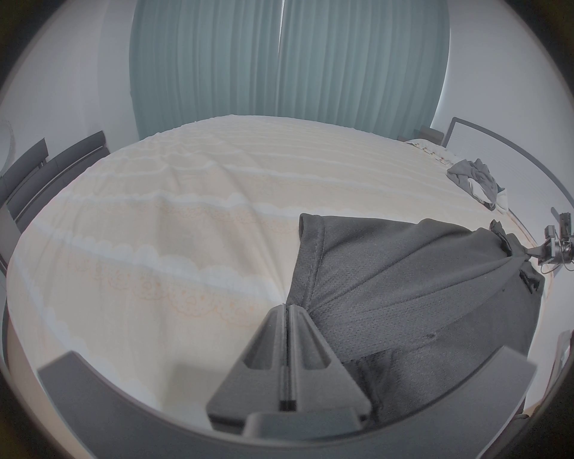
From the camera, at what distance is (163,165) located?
8.05 inches

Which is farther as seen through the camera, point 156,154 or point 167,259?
point 156,154

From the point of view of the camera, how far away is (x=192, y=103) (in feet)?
3.599

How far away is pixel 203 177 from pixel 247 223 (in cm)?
10.6

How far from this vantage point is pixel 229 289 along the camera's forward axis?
8.3 centimetres

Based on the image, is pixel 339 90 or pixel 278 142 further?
pixel 339 90

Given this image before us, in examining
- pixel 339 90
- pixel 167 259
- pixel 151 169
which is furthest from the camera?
pixel 339 90

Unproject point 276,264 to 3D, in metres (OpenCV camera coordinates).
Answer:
(-0.006, 0.022, 0.099)

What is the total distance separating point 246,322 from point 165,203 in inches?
5.47

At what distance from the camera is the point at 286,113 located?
1.188 meters

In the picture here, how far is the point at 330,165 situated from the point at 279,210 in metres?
0.165

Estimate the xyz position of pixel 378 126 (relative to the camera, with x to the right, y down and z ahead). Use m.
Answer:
(0.905, -1.007, 1.197)

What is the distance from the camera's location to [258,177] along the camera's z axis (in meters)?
0.185

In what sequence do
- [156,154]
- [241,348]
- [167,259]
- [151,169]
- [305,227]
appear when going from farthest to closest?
[156,154]
[151,169]
[305,227]
[167,259]
[241,348]

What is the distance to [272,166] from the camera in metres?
0.216

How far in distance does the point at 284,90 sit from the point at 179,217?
4.954 feet

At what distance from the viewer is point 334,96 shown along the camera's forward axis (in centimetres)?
105.5

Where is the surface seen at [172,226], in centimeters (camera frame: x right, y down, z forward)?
(-9.4, -0.3, 11.2)

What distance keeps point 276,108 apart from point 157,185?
4.719 feet

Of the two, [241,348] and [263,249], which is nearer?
[241,348]

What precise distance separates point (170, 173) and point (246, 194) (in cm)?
13.2

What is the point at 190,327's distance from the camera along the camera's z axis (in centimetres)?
6.4

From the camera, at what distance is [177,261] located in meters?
0.090
